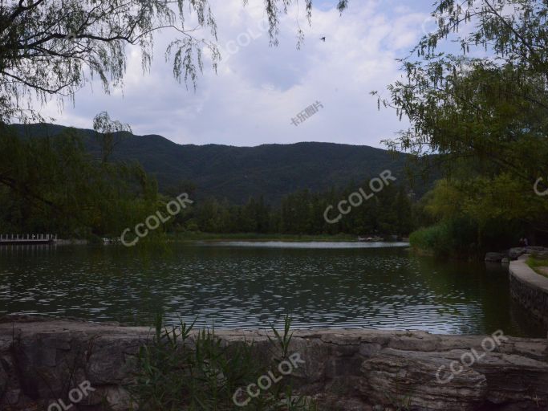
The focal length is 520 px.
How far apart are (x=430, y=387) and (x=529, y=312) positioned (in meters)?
9.57

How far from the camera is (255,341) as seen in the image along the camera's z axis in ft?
15.8

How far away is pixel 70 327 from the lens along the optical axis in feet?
17.5

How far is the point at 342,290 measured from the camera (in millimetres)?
18032

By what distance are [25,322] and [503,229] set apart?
29.4 meters

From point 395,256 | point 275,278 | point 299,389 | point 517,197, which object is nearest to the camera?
point 299,389

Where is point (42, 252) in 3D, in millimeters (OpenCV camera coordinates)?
(-19234, 3895, 43103)

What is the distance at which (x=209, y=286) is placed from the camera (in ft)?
62.0

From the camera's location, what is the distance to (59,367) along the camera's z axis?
5059 mm

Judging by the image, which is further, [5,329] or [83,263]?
[83,263]

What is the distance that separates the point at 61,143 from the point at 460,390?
4808mm

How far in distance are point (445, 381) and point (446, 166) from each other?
5.68 meters

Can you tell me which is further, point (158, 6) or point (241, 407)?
point (158, 6)

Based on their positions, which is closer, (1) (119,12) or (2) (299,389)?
(2) (299,389)

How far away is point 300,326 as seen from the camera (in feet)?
37.5

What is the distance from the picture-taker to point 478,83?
28.7 ft

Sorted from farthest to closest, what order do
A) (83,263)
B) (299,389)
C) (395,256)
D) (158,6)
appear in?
(395,256) → (83,263) → (158,6) → (299,389)

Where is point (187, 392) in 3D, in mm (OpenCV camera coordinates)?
(-548, 1186, 3275)

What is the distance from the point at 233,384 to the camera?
293 cm

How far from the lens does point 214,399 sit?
2670 mm

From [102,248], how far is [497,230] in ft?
93.9

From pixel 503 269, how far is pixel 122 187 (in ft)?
77.7

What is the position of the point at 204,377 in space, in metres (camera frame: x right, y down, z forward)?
(-0.39, 0.97, 2.91)
